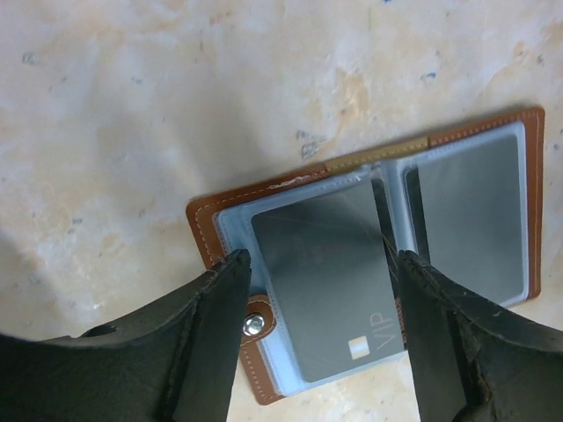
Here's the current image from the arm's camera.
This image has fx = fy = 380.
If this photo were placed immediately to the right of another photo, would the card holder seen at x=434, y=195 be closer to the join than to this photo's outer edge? no
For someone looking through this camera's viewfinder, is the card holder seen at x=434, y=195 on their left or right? right
